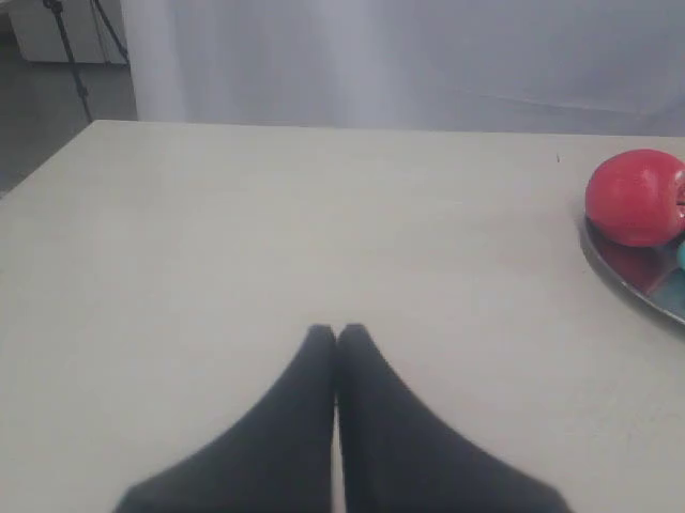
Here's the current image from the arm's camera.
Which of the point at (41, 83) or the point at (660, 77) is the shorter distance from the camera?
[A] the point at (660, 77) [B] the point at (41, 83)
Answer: [A]
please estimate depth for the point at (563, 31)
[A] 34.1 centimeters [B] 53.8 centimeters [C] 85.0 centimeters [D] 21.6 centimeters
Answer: [C]
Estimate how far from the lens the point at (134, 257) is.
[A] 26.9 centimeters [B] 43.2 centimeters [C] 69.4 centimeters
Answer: [B]
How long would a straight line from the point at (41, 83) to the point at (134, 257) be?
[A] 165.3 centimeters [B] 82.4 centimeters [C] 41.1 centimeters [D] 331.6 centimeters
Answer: [D]
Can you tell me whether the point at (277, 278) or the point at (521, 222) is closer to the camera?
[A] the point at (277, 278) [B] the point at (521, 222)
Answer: [A]
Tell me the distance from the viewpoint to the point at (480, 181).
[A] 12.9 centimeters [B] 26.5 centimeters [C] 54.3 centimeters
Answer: [C]
